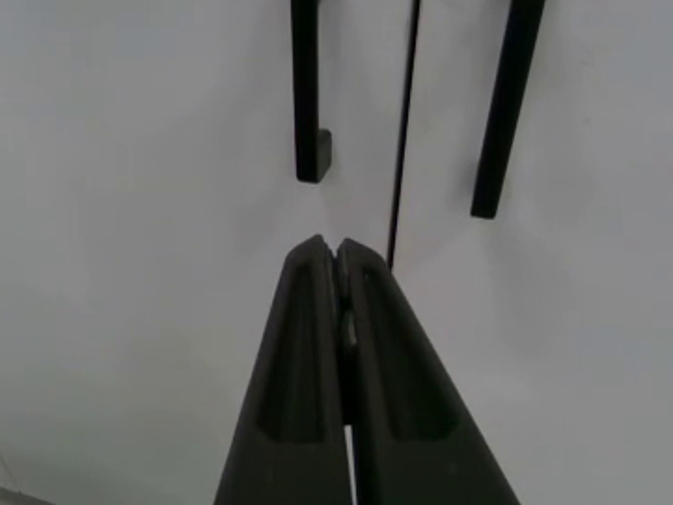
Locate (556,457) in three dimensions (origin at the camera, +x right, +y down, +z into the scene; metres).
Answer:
(0.132, 0.124, 0.371)

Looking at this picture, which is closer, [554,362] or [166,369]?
[554,362]

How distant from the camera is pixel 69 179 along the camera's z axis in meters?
0.349

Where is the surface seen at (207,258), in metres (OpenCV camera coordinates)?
(-0.074, 0.005, 0.355)

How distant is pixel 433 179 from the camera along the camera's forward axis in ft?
0.929

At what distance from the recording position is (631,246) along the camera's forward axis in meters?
0.279

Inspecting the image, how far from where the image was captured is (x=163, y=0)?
269 millimetres

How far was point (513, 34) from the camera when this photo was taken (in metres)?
0.216

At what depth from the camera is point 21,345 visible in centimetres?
47.3

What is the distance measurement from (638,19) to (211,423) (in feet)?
1.229

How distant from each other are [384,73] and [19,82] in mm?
197

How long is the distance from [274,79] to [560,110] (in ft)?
0.395

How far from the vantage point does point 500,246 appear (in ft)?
0.968

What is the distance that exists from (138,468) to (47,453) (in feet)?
0.366

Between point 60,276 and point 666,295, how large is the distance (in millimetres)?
357

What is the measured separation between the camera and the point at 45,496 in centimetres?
64.2

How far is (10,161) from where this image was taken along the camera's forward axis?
0.354 metres

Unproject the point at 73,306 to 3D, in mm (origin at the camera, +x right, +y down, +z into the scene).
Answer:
(-185, 39, 422)

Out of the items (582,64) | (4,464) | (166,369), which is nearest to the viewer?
(582,64)

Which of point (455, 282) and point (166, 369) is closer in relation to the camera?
point (455, 282)

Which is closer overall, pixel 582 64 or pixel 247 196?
pixel 582 64

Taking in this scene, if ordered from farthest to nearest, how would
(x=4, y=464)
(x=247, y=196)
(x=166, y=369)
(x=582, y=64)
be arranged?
(x=4, y=464), (x=166, y=369), (x=247, y=196), (x=582, y=64)

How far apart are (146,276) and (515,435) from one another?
0.245 metres
